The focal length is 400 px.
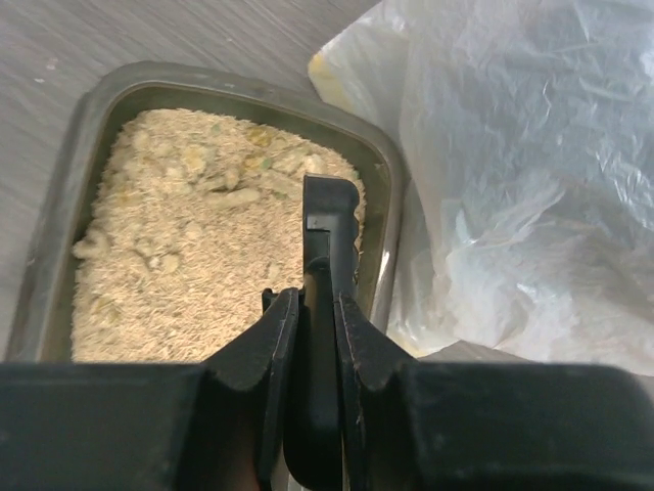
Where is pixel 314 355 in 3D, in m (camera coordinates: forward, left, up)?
(0.104, 0.002, -0.027)

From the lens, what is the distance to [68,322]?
31.1 cm

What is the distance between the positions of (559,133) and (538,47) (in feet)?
0.136

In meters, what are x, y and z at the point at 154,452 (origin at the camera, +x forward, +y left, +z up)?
(0.030, 0.013, -0.015)

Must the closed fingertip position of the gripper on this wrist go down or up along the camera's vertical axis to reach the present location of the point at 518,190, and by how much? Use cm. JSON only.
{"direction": "up", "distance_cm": 4.7}

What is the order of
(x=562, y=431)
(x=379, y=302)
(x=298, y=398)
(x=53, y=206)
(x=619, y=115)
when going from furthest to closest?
(x=379, y=302)
(x=53, y=206)
(x=619, y=115)
(x=298, y=398)
(x=562, y=431)

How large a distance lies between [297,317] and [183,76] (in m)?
0.200

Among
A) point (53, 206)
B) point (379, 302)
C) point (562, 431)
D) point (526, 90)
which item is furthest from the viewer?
point (379, 302)

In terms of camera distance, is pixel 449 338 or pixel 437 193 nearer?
pixel 437 193

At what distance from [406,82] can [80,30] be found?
279mm

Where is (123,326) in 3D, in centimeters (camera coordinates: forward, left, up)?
(32.1, 16.0, -6.2)

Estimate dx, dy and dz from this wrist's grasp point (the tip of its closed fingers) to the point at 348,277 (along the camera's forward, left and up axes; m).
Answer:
(0.029, -0.014, 0.006)

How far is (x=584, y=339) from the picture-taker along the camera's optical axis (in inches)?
10.71

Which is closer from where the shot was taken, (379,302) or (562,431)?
(562,431)

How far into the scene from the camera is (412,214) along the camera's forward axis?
0.303 meters

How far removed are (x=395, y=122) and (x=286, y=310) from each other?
9.07 inches

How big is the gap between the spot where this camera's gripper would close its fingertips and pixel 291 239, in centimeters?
22.1

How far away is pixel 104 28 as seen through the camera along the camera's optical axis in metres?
0.342

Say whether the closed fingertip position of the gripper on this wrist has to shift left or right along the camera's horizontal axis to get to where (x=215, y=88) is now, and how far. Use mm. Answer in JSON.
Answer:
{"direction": "left", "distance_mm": 66}

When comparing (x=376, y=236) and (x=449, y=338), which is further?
(x=449, y=338)

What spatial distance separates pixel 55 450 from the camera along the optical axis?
3.0 centimetres

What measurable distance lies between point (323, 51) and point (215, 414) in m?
0.363

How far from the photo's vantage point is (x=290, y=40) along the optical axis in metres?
0.386

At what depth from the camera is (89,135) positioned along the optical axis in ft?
0.790

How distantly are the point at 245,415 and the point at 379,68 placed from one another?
0.309m

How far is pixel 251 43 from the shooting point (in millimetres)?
376

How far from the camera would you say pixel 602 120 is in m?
0.163
